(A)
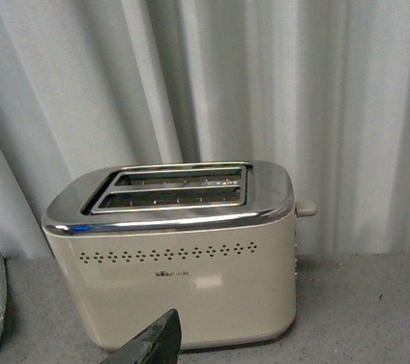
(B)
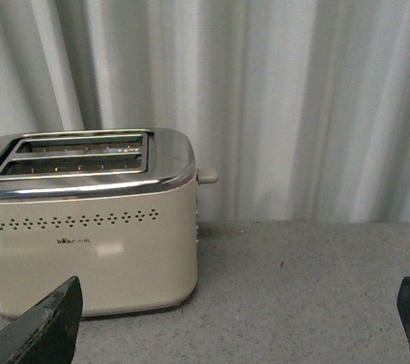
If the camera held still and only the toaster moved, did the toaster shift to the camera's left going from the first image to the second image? yes
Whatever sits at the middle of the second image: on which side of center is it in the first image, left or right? right
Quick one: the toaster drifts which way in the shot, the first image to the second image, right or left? left
